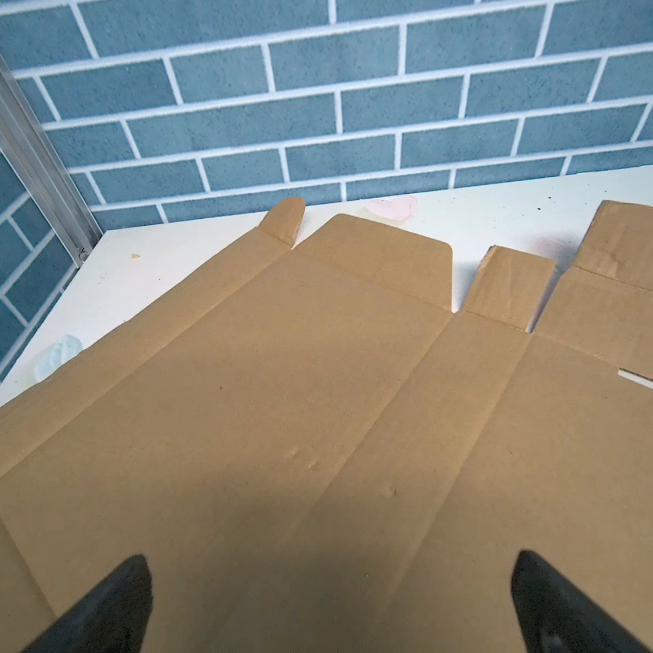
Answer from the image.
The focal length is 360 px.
From the tips of the fingers, how far is it to the cardboard at (328, 443)? Reply in plain English.
0.113 meters in a straight line.
